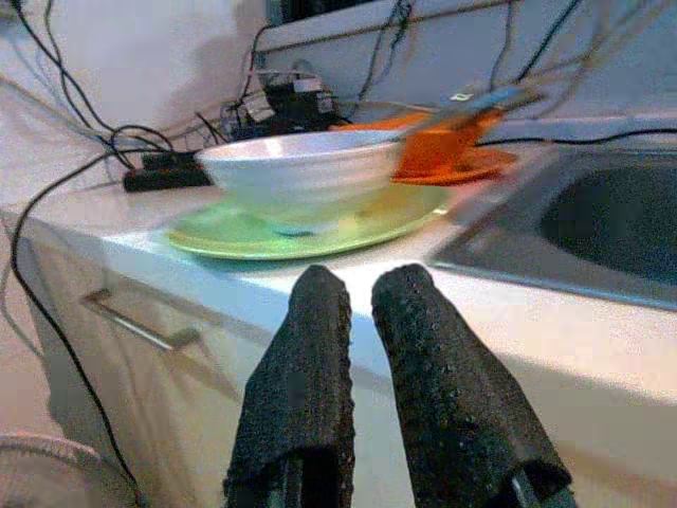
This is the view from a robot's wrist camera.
1. Depth of pixel column 564, row 53 from the viewer? Answer in a sentence.
I'd estimate 554 mm.
2. Depth of pixel column 660, row 342 from the viewer? Answer in a sentence.
I'd estimate 167 mm.
3. Depth of pixel column 569, row 402 from the viewer? Answer in a sentence.
I'd estimate 161 mm.
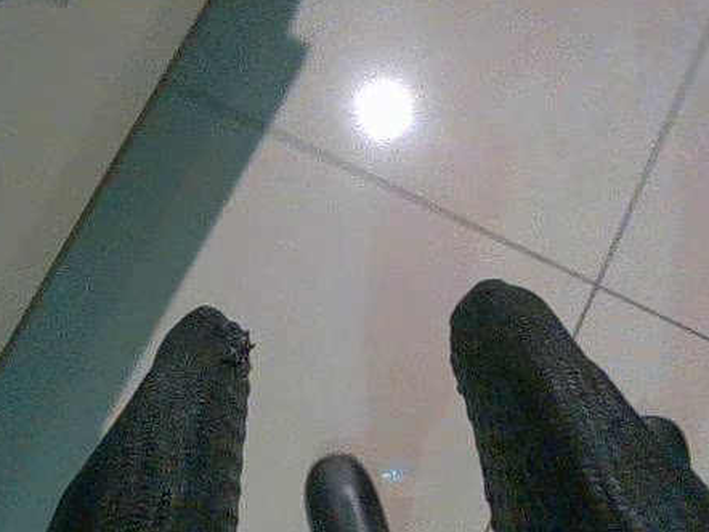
4. Depth of pixel column 315, row 439 from the viewer? Answer in a sentence.
I'd estimate 622 mm.
5. Depth of pixel column 198, row 96 from the viewer? Answer in a sentence.
I'd estimate 686 mm.
6. Depth of pixel column 568, row 393 from the viewer? Answer in a sentence.
I'd estimate 73 mm.
